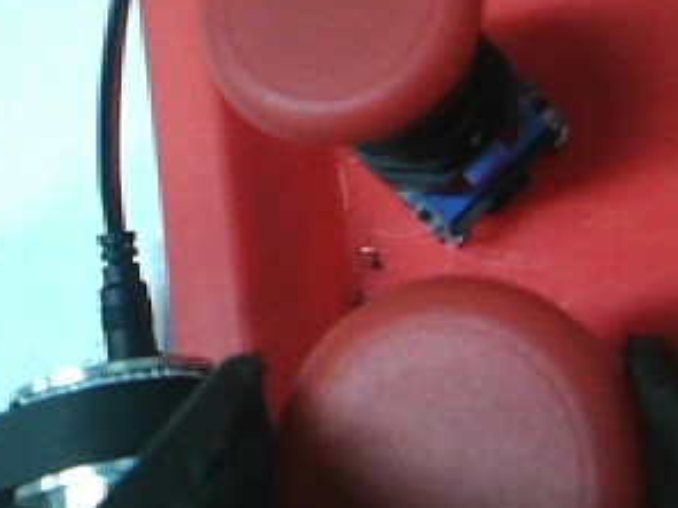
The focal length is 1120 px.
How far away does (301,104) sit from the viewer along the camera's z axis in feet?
0.474

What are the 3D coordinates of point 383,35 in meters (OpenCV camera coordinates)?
(0.006, -0.028, 0.142)

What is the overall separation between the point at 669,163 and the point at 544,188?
2.4 centimetres

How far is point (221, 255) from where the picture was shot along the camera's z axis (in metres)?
0.195

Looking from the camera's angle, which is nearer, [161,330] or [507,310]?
[507,310]

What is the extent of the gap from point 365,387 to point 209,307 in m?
0.087

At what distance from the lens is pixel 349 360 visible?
0.111 m

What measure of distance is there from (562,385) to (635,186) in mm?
106

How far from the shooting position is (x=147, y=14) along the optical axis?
21.2 centimetres

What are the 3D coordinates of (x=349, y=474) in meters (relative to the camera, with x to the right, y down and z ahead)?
(0.001, 0.020, 0.107)

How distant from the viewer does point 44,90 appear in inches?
10.09

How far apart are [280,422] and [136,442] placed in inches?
1.73

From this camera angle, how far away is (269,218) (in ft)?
0.665

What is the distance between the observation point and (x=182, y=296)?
196 millimetres

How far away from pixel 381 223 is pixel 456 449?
115 mm

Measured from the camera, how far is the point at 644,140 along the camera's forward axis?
20.2 cm

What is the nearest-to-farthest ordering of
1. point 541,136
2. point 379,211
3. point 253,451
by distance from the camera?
1. point 253,451
2. point 541,136
3. point 379,211

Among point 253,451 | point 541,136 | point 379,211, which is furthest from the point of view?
point 379,211

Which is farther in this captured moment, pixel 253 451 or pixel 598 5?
pixel 598 5

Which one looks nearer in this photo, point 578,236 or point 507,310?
point 507,310

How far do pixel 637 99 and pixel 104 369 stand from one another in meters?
0.108

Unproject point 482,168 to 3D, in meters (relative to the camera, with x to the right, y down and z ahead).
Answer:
(0.023, -0.014, 0.182)

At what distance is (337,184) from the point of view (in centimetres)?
22.1
